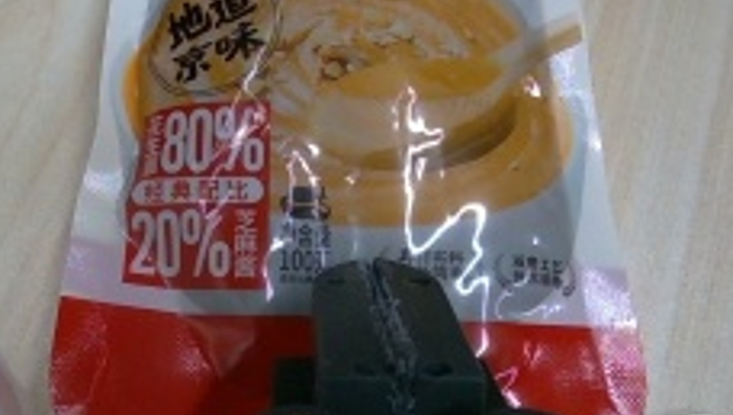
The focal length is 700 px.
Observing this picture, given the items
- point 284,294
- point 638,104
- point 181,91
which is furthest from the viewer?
point 638,104

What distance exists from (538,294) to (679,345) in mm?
30

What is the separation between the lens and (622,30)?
6.25 inches

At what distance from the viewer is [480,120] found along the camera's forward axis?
12.3cm

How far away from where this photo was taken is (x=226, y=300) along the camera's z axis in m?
0.10

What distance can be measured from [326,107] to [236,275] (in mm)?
32

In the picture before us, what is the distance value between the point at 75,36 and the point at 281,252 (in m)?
0.07

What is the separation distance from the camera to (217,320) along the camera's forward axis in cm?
10.3

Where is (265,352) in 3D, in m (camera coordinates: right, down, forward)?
(-0.014, 0.020, 0.093)

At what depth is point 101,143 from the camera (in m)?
0.12

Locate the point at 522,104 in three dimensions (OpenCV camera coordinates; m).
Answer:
(0.027, -0.018, 0.128)

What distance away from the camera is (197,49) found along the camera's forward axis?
0.12 m

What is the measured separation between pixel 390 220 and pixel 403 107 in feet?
0.06

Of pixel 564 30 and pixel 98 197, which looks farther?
pixel 564 30

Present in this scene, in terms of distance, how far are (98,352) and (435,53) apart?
0.07 meters

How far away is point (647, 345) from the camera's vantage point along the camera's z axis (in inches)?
4.92

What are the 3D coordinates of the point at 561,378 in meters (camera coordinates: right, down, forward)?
(0.032, 0.028, 0.115)

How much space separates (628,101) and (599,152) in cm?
1.7

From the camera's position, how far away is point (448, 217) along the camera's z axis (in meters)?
0.12

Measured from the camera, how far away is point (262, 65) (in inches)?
4.69

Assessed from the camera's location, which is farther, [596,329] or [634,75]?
[634,75]

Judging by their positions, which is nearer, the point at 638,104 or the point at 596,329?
the point at 596,329

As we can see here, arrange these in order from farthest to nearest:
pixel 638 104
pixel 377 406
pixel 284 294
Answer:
1. pixel 638 104
2. pixel 284 294
3. pixel 377 406
